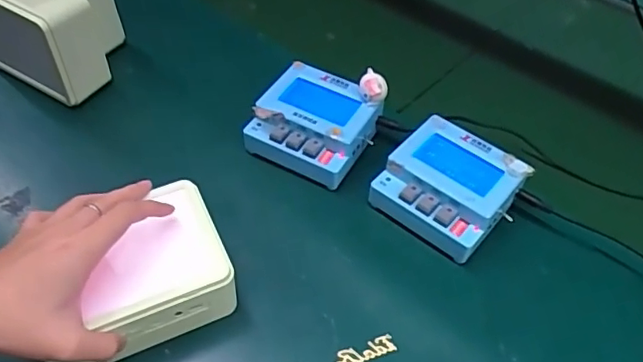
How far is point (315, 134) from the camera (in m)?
0.514
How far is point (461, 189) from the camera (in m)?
0.471
